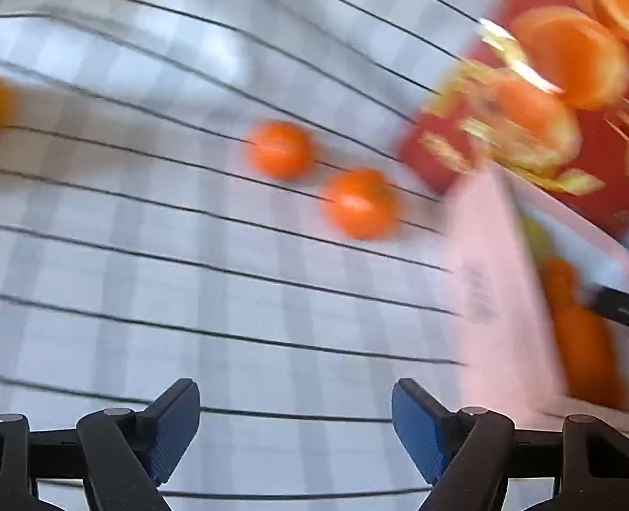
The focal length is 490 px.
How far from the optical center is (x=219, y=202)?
0.287 meters

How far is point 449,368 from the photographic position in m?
0.293

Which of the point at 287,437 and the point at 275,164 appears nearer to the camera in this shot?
the point at 287,437

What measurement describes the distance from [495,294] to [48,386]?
25.0 centimetres

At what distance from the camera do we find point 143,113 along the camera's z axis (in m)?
0.296

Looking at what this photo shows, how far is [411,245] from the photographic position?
35.1 centimetres

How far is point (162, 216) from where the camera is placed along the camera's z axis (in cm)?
25.9

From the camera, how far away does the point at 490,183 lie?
0.333 meters

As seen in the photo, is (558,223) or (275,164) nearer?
(275,164)

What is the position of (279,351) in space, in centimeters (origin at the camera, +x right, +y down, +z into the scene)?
(-1.7, 4.8, 24.2)

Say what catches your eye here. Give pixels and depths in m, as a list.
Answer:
- checked cloth [96, 296]: 0.211 m
- box [497, 296]: 0.288 m

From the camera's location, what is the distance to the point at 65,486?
14.5 centimetres

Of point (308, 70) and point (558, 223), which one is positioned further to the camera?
point (558, 223)

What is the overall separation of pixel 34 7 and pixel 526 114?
0.356 meters

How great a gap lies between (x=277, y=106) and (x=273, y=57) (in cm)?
3.5

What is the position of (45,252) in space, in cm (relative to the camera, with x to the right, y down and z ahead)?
(-12.8, -0.2, 21.1)

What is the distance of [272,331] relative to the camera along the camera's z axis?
0.248 metres

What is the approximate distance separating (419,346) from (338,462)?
100mm
